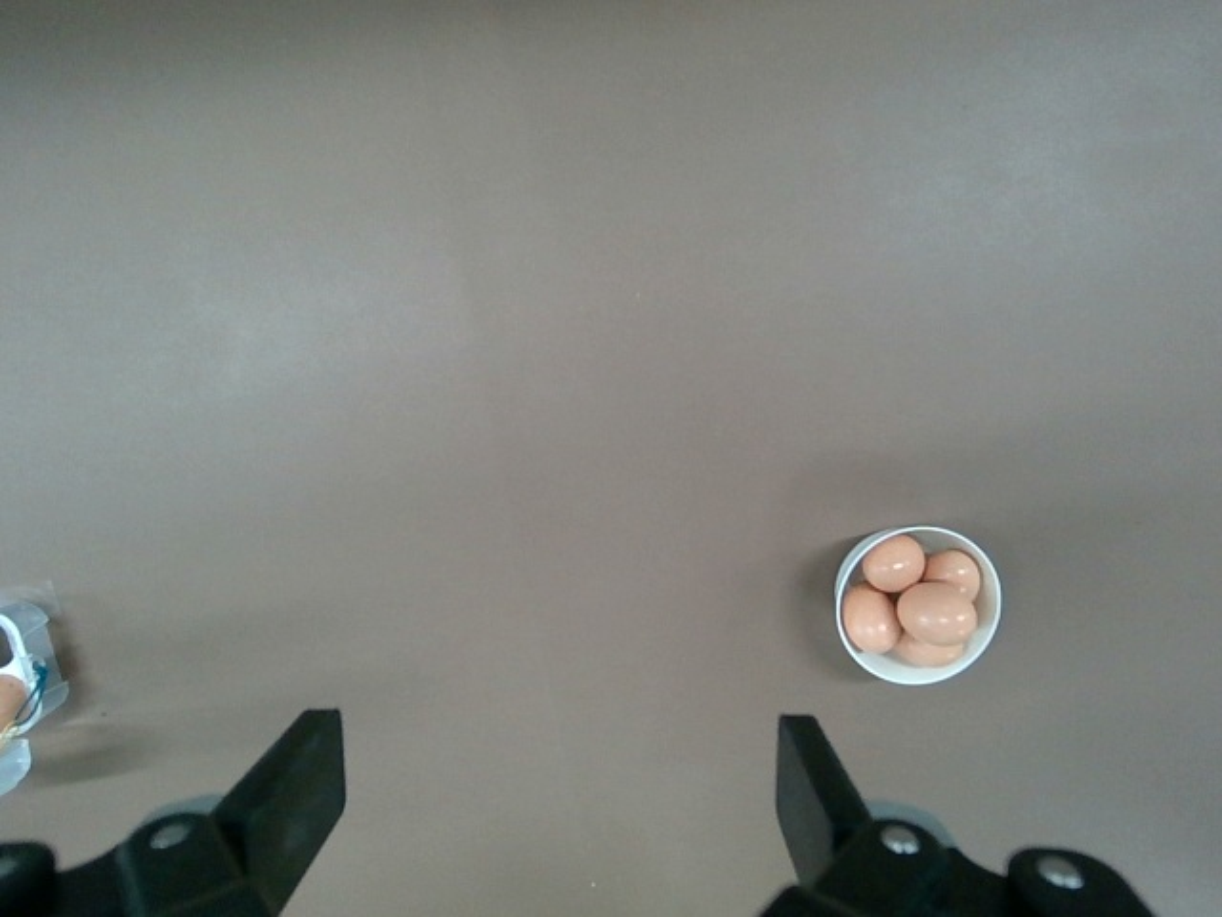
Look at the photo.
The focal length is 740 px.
Q1. If you stood where the camera is, facing the same way, which way, left or right, would you turn your head to look straight at the bowl at (936, 539)?
A1. Right

Q2. Which way should the camera pan to bring the tan-orange egg at (871, 625) to the middle of the frame: right or left?
A2. Right

Q3. Suppose the picture is shown in a mirror. Does the bowl at (936, 539) then appear on the right?
A3. No

